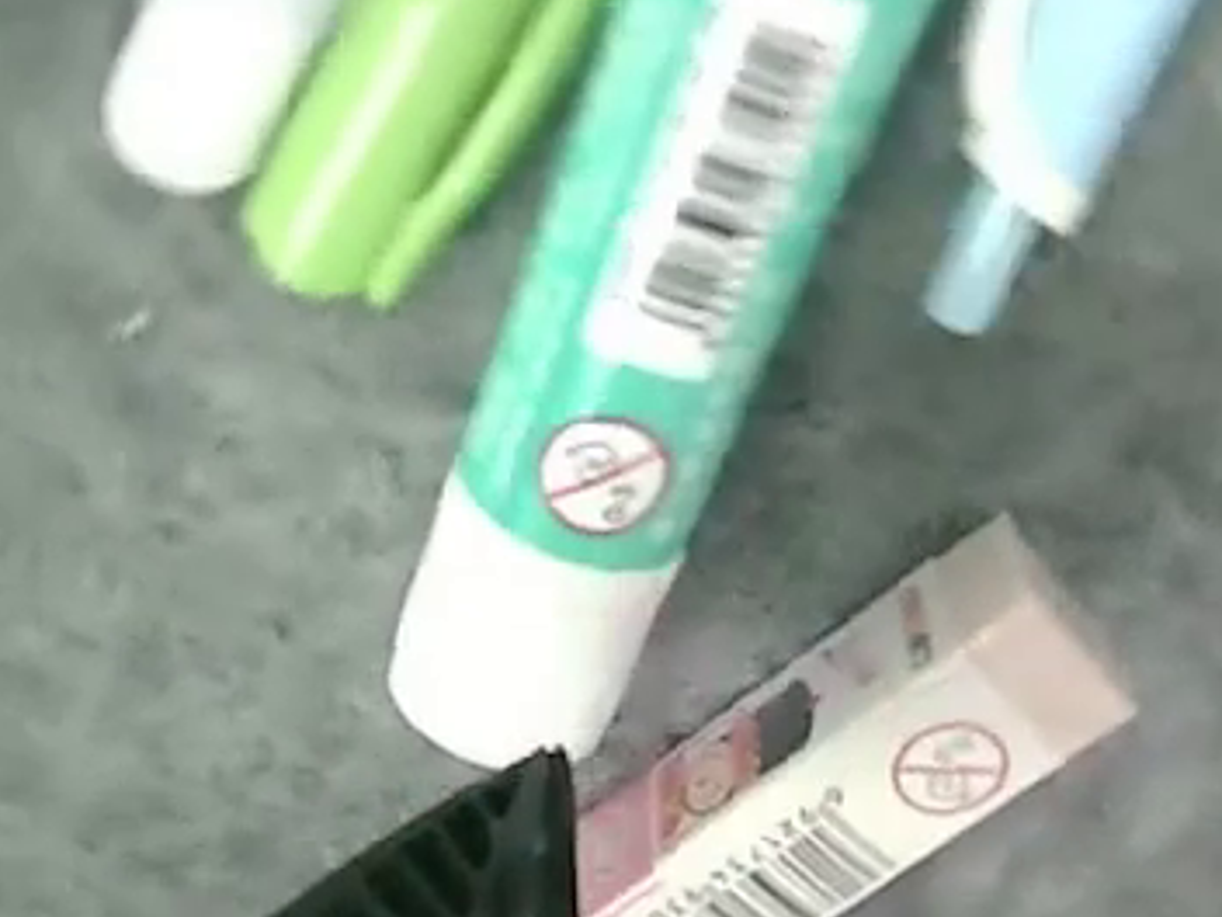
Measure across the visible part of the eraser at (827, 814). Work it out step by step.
Physical size ≈ 2.1 cm
Endpoints: (744, 694), (880, 891)
Size in the image = √((880 - 744)² + (891 - 694)²) = 239 px
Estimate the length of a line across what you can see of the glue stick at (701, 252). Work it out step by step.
Physical size ≈ 1.9 cm
Endpoints: (550, 184), (797, 295)
Size in the image = √((797 - 550)² + (295 - 184)²) = 271 px
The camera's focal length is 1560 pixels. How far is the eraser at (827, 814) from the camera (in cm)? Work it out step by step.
Depth = focal length · physical size / size in the image = 1560 · 2.1 / 239 = 13.7 cm
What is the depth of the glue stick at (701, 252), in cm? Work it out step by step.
Depth = focal length · physical size / size in the image = 1560 · 1.9 / 271 = 10.9 cm
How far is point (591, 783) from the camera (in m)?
0.152
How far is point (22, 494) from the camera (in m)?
0.136
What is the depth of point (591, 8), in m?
0.106
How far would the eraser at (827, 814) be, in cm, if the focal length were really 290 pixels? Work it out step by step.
Depth = focal length · physical size / size in the image = 290 · 2.1 / 239 = 2.5 cm
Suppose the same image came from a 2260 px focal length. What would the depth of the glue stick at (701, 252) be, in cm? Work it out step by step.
Depth = focal length · physical size / size in the image = 2260 · 1.9 / 271 = 15.8 cm
